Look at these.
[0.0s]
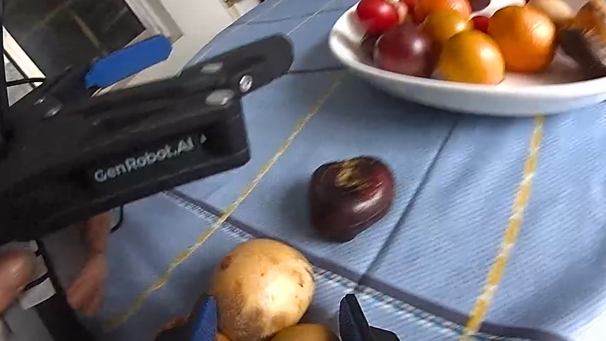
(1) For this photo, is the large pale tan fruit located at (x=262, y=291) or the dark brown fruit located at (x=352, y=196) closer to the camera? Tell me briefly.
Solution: That's the large pale tan fruit.
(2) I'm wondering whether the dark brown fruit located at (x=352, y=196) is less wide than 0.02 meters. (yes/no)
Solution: No.
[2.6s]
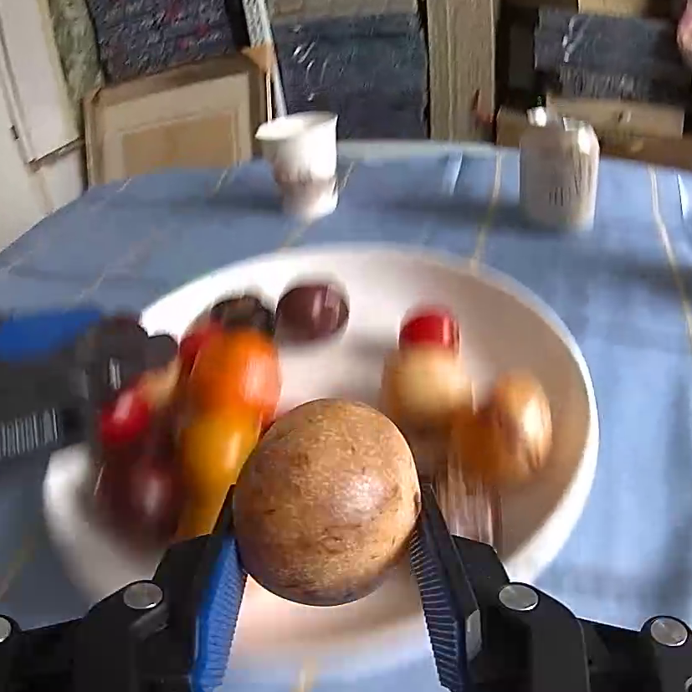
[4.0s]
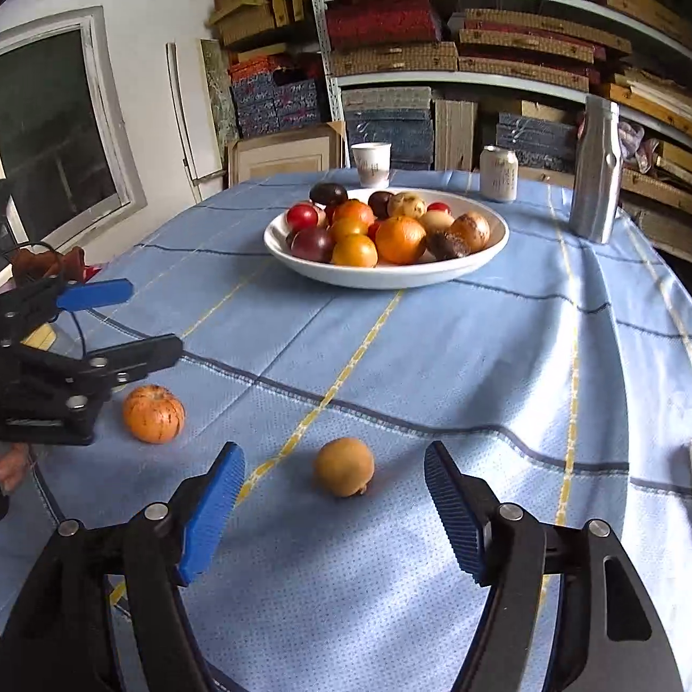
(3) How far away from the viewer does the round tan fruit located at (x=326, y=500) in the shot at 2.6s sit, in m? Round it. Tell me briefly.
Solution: Maybe 0.10 meters.
